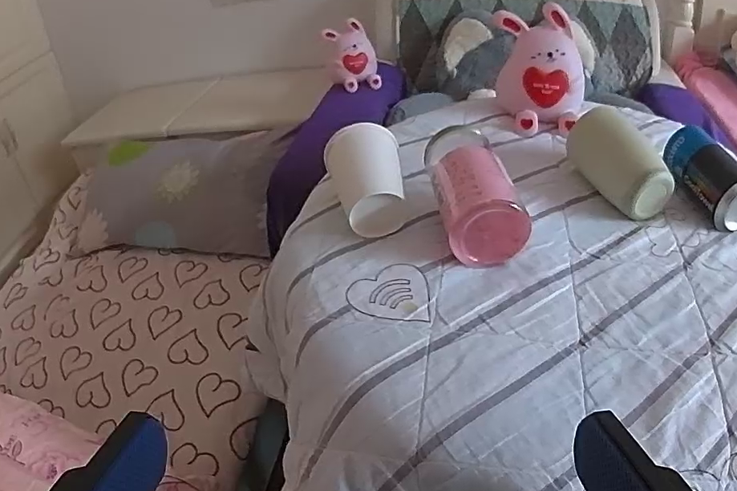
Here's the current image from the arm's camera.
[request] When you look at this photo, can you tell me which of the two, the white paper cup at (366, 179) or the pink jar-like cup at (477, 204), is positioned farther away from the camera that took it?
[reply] The more distant is the white paper cup.
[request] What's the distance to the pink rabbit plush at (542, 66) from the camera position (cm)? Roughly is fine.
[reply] Its depth is about 53 cm.
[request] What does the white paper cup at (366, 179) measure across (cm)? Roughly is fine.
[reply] I'd say 7 cm.
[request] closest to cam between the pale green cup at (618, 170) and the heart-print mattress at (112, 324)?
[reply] The pale green cup is closer.
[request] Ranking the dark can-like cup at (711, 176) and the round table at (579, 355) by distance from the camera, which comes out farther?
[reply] The dark can-like cup is deeper.
